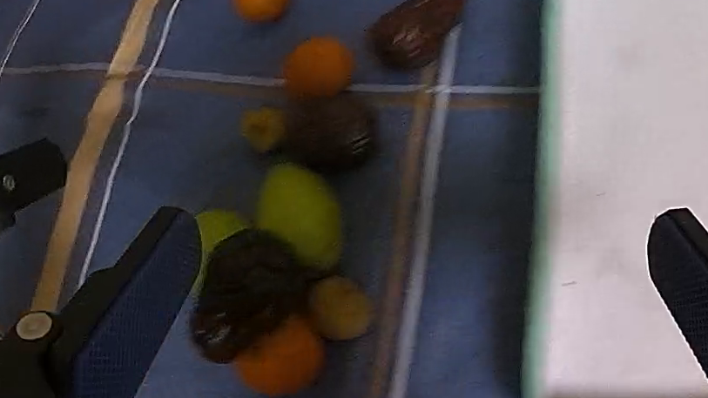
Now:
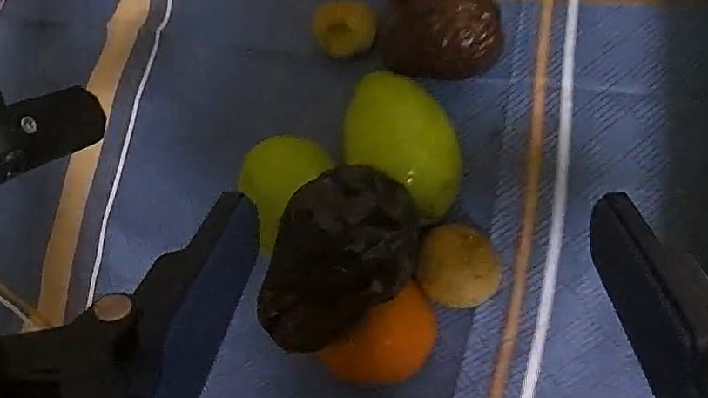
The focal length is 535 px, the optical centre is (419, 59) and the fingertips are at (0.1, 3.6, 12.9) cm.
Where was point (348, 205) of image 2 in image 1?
[244, 254]
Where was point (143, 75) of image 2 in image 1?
[115, 160]
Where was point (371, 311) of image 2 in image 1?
[265, 336]
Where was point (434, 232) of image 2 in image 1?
[321, 282]
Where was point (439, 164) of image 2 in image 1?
[322, 231]
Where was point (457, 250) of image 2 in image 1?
[336, 295]
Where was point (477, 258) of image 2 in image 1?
[350, 302]
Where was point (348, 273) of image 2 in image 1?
[245, 302]
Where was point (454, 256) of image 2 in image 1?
[333, 300]
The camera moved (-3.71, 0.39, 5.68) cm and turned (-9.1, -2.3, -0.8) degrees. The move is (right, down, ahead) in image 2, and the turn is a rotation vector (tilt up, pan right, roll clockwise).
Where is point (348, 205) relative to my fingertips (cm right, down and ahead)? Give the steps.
In image 1: (244, 254)
Lens distortion: too large to triangulate
Estimated depth ≈ 12.7 cm
Right of the camera = (x - centre x) × depth / focal length = (348 - 419) × 12.7 / 535 = -1.7 cm
Down from the camera = (y - centre y) × depth / focal length = (205 - 59) × 12.7 / 535 = 3.5 cm
Offset = (right, down, depth) - fingertips = (-1.7, 3.5, 12.7) - (0.1, 3.6, 12.9) = (-1.8, -0.1, -0.2) cm
Would closing now pinch that exact spot? yes
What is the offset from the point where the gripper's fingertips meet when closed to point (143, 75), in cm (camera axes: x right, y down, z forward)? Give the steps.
In image 1: (115, 160)
Lens distortion: too large to triangulate
Estimated depth ≈ 24.7 cm
Right of the camera ≈ -14.1 cm
Down from the camera ≈ 0.8 cm
Offset = (right, down, depth) - fingertips = (-14.1, 0.8, 24.7) - (0.1, 3.6, 12.9) = (-14.2, -2.8, 11.8) cm
Would closing now pinch that exact spot? no
